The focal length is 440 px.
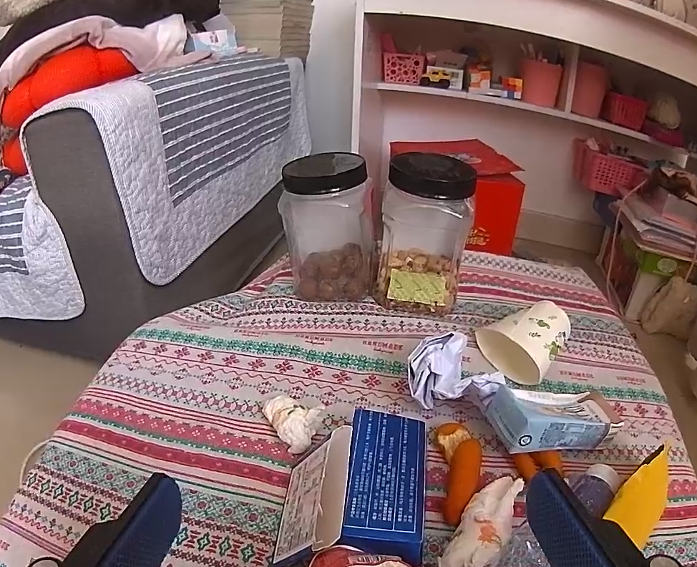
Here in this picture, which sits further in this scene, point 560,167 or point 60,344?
point 560,167

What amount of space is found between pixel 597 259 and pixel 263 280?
3.549 ft

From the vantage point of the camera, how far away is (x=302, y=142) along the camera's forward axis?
44.44 inches

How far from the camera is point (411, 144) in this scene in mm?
1159

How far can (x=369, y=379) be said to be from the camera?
41.2 cm

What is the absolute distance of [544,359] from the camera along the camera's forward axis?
1.260ft

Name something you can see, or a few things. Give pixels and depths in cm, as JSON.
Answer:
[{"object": "grey sofa", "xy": [91, 184], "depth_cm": 52.4}, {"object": "crumpled tissue wad", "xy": [476, 523], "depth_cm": 25.5}, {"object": "blue box", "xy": [383, 480], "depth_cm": 27.2}, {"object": "small tissue scrap", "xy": [295, 420], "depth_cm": 33.6}]

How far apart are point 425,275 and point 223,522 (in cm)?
34.5

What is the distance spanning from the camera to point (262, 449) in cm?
33.6

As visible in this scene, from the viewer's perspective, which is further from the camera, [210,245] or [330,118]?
[330,118]

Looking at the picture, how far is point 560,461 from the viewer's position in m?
0.313

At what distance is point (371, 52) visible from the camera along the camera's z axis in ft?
2.896

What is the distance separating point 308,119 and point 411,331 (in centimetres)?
97.4

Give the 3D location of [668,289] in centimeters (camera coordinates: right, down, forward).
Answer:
(76.0, -1.9, 85.2)

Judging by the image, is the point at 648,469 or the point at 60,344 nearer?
the point at 648,469

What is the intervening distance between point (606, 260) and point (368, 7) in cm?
95.2

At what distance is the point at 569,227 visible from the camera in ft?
4.183

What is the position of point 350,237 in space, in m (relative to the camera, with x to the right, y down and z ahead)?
(0.002, -0.051, 0.481)
